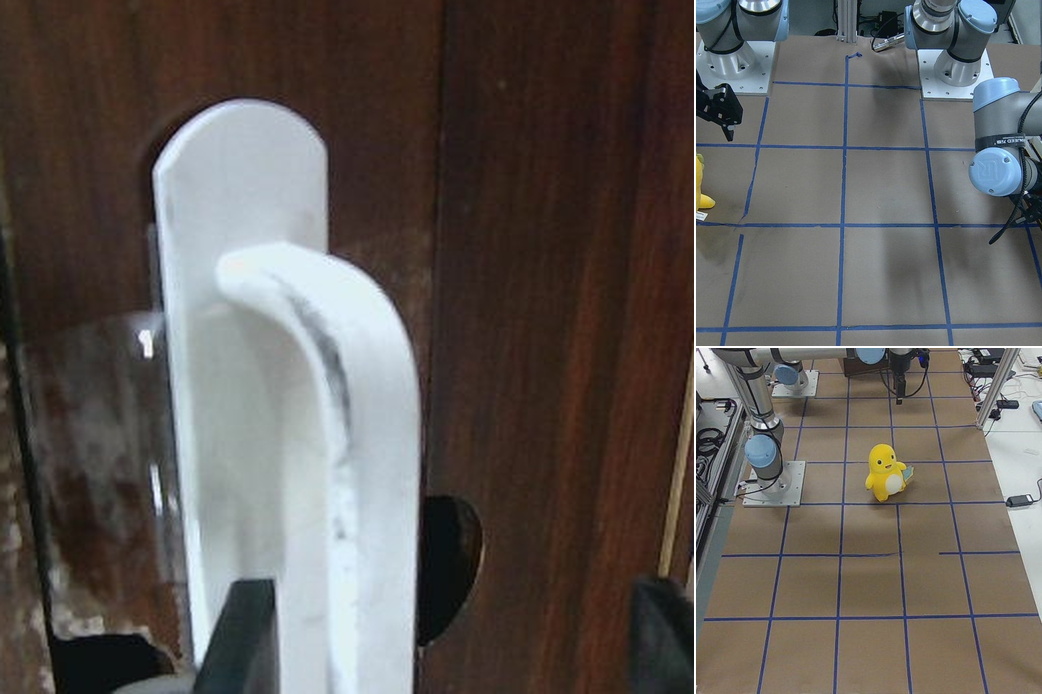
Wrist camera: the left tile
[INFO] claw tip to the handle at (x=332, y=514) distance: 41mm
